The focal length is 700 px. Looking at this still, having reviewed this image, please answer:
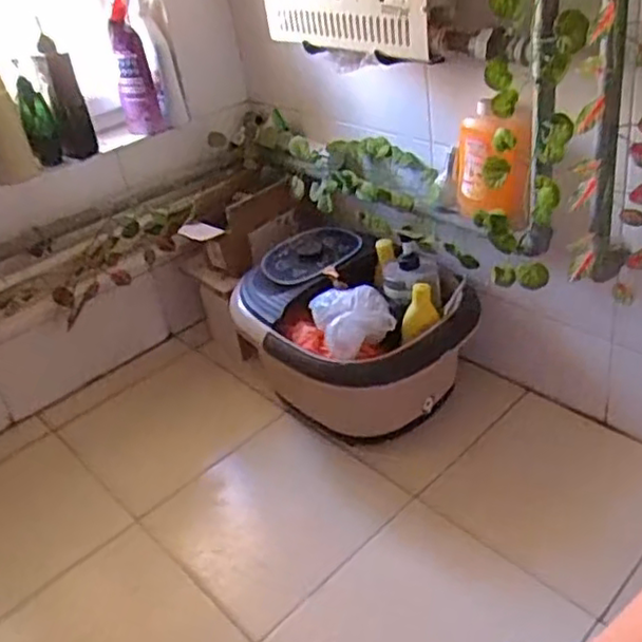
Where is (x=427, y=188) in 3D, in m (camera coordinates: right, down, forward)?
(0.171, -0.213, 1.105)

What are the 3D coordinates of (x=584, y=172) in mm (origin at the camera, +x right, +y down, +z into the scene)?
(310, -174, 792)

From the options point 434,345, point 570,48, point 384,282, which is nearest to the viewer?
point 570,48

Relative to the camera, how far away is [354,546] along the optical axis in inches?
40.84

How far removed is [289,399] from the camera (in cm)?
119.1

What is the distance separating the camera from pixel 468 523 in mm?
999

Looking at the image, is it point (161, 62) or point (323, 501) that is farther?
point (161, 62)

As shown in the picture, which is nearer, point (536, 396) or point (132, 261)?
point (536, 396)

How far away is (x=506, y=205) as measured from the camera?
0.926 m

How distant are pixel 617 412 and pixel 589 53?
1.916 ft

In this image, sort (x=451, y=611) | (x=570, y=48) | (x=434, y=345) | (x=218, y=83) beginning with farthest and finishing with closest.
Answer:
(x=218, y=83) > (x=434, y=345) > (x=451, y=611) > (x=570, y=48)

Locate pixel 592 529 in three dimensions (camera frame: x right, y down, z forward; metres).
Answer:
(0.379, 0.290, 0.969)

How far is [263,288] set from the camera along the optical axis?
45.26 inches

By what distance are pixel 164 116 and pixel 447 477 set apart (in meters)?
0.828

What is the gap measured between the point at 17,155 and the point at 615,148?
0.942 m

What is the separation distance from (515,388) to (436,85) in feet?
1.728

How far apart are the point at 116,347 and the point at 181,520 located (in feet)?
1.345

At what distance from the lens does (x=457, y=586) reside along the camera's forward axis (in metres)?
0.904

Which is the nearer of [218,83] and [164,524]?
[164,524]

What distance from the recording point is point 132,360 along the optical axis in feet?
4.526

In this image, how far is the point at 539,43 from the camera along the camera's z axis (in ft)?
2.572

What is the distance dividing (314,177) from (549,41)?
57.6cm

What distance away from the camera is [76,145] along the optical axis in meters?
1.248
